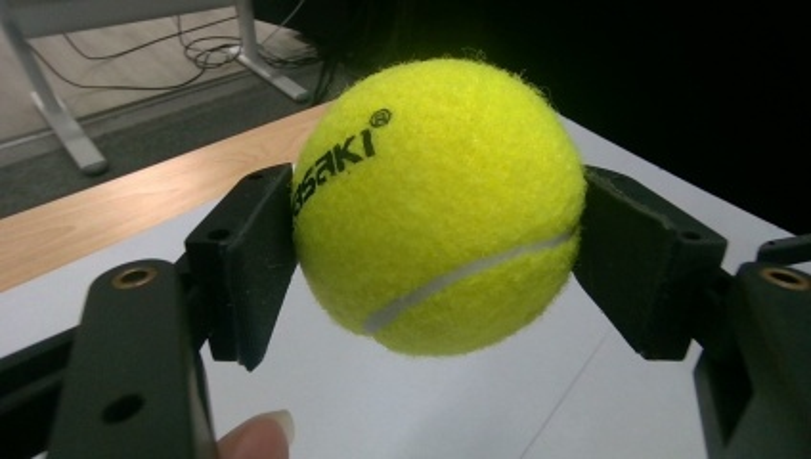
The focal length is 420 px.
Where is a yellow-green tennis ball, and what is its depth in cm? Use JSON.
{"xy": [440, 182], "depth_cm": 6.3}
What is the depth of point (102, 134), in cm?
146.5
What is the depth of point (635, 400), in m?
0.278
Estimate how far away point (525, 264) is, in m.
0.068
